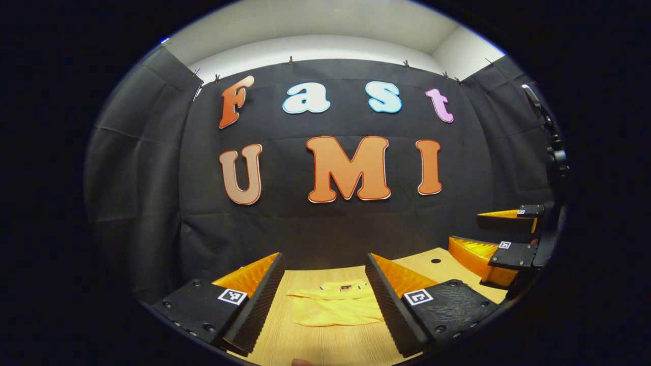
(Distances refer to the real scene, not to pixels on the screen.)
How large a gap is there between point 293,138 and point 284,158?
0.111 meters

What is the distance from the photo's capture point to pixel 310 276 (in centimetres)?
65.9

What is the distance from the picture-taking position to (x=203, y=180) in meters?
0.656

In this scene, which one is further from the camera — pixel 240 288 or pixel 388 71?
pixel 388 71

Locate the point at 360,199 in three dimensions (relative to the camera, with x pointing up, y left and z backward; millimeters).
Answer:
(-62, -143, -654)

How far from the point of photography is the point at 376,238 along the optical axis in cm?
64.2

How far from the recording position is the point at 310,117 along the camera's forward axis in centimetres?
67.6

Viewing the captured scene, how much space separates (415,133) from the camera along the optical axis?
26.11 inches

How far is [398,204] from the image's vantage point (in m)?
0.647

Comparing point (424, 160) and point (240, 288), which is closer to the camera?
point (240, 288)

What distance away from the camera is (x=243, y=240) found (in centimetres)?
64.1

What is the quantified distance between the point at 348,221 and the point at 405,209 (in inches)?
10.20

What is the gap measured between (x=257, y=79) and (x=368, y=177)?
0.890 metres

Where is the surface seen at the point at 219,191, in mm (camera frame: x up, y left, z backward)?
(-31, 506, -659)

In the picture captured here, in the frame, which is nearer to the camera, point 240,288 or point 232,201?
point 240,288

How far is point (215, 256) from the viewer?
62.1 centimetres

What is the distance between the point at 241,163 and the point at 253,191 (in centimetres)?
16.1

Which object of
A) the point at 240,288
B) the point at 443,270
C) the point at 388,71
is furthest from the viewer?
the point at 388,71

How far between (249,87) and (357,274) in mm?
1266

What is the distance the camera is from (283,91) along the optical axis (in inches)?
27.07

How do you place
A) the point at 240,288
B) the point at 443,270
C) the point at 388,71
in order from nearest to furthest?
the point at 240,288 < the point at 443,270 < the point at 388,71

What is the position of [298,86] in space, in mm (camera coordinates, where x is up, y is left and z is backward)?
(585, 141, -687)

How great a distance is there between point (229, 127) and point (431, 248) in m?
1.236
